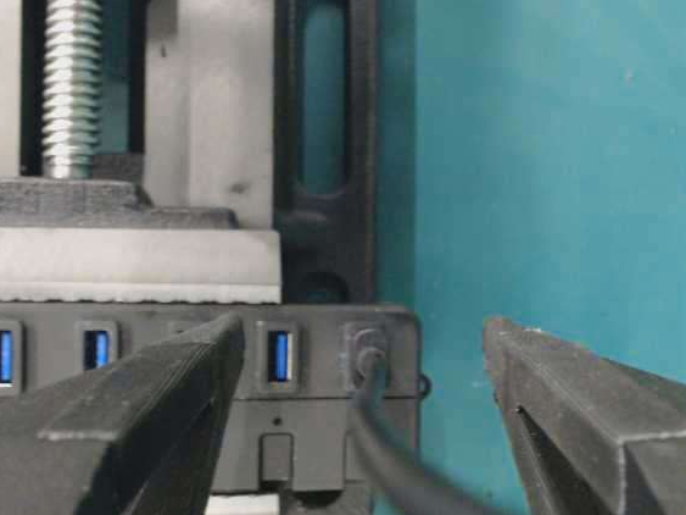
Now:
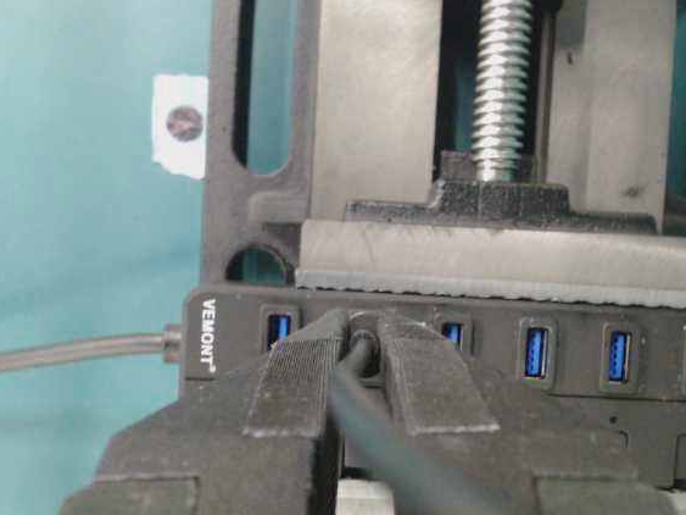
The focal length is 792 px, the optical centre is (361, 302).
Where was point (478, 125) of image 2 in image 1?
[48, 119]
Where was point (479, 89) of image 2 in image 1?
[47, 81]
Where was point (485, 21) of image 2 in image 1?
[52, 12]
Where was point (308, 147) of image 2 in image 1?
out of view
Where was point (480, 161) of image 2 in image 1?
[52, 158]
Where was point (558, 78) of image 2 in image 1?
[153, 72]
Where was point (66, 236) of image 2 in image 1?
out of view
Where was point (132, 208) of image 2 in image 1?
out of view
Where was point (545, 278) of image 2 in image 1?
[107, 278]
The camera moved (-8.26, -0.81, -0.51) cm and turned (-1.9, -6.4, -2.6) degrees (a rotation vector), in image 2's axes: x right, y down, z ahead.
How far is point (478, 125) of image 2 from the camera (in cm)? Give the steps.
Match in image 1: (48, 119)
Lens distortion: small
Corrected for the turn = (48, 119) rotated by (1.9, 6.4, 2.6) degrees = (153, 87)
Shift in x = 153 - 478 = -325 px
Pixels from centre = 153 - 361 = -208 px
Depth = (focal length * move right - pixels from centre * move ahead) / shift = (792 * (-8.26) - (-208) * (-0.51)) / (-325) = (-6541.92 - 106.08) / (-325) = -6648 / (-325) = 20.5 cm
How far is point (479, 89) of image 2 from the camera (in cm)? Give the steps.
Match in image 1: (47, 81)
Lens distortion: small
Corrected for the turn = (47, 81) rotated by (1.9, 6.4, 2.6) degrees = (153, 49)
Shift in x = 153 - 479 = -326 px
Pixels from centre = 153 - 361 = -208 px
Depth = (focal length * move right - pixels from centre * move ahead) / shift = (792 * (-8.26) - (-208) * (-0.51)) / (-326) = (-6541.92 - 106.08) / (-326) = -6648 / (-326) = 20.4 cm
